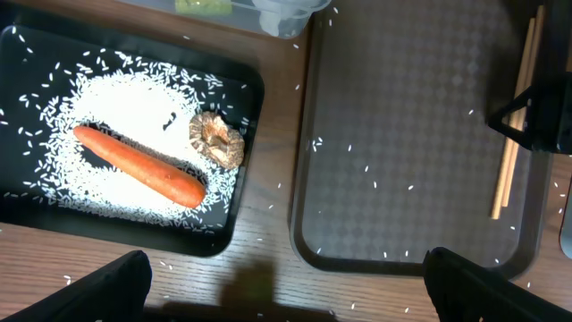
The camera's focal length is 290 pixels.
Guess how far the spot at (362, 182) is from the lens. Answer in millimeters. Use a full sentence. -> The spot at (362, 182) is at a depth of 324 millimeters.
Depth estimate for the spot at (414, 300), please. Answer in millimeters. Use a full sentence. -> In camera coordinates, the spot at (414, 300) has a depth of 342 millimeters.
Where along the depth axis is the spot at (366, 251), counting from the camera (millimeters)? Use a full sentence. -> The camera depth at the spot at (366, 251) is 329 millimeters.
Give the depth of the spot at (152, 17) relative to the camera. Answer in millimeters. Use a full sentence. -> By my estimate, the spot at (152, 17) is 293 millimeters from the camera.
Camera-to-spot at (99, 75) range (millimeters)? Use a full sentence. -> The camera depth at the spot at (99, 75) is 287 millimeters.
